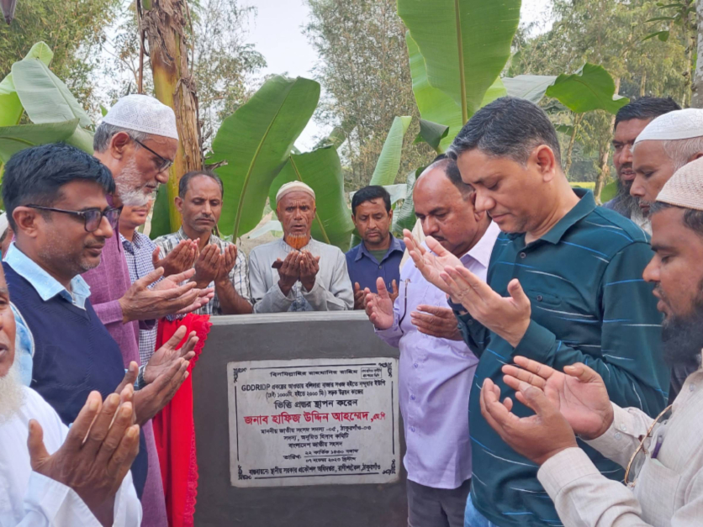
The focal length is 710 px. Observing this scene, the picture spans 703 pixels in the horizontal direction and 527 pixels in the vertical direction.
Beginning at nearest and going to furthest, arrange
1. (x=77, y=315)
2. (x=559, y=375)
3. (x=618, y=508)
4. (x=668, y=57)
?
(x=618, y=508), (x=559, y=375), (x=77, y=315), (x=668, y=57)

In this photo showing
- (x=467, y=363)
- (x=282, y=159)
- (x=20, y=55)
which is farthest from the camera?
(x=20, y=55)

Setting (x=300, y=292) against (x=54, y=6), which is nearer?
(x=300, y=292)

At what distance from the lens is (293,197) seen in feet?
16.0

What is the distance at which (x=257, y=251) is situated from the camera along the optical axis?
4746 millimetres

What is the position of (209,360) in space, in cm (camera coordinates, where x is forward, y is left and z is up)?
(423, 86, -59)

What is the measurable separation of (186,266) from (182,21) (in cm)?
248

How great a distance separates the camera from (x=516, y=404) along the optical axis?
7.46 feet

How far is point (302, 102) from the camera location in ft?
17.1

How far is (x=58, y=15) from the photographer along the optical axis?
14.4 m

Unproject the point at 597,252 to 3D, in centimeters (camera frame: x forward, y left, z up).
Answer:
(214, -72, 3)

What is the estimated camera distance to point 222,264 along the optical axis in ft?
12.3

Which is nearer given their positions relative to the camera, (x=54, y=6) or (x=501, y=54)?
(x=501, y=54)

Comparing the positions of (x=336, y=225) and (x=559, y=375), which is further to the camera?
(x=336, y=225)

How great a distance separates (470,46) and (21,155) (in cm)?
335

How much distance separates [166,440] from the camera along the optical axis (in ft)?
11.8

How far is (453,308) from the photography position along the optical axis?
2.67 metres

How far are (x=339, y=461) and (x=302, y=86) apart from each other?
2.64 metres

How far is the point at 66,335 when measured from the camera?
229 cm

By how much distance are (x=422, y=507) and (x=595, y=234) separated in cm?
151

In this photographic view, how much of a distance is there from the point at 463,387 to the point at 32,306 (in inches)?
67.9

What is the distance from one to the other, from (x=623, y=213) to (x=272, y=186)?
328 centimetres

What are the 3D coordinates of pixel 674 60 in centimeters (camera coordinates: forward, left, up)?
(1922, -841, 530)
